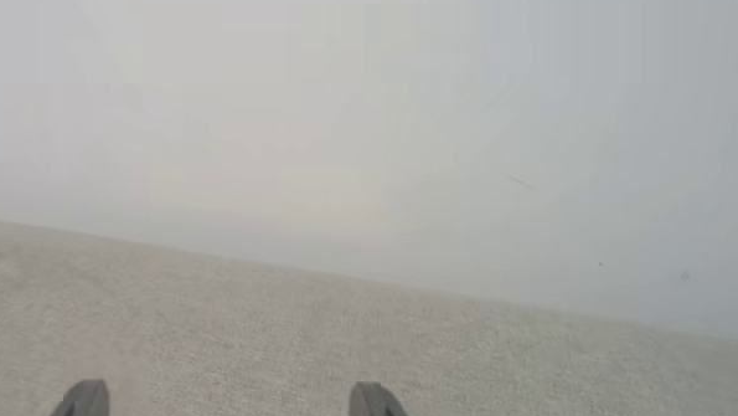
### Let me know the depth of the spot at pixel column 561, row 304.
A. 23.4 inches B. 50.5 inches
A. 23.4 inches

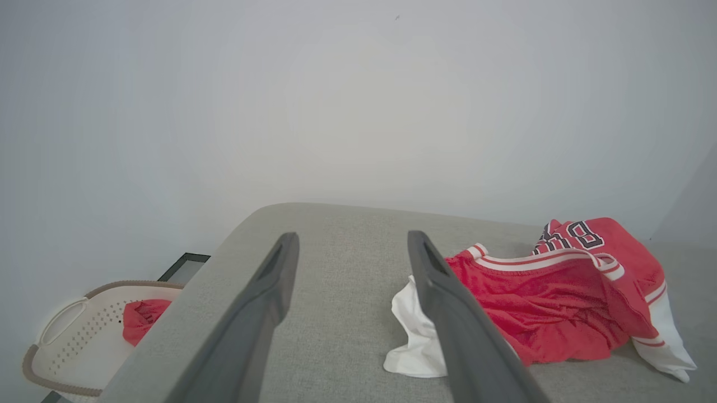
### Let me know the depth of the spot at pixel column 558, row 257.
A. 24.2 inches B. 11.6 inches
B. 11.6 inches

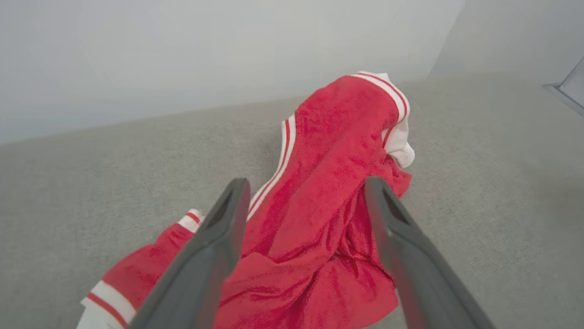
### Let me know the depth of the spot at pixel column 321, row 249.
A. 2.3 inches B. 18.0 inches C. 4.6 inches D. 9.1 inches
D. 9.1 inches

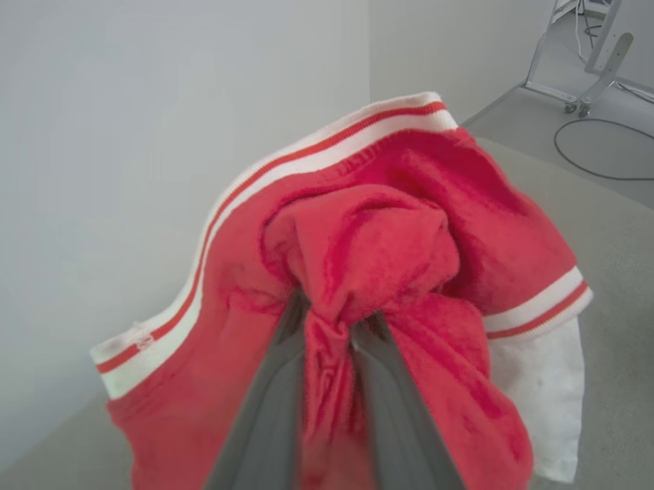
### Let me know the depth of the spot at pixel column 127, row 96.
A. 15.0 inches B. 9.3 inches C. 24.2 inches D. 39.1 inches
A. 15.0 inches

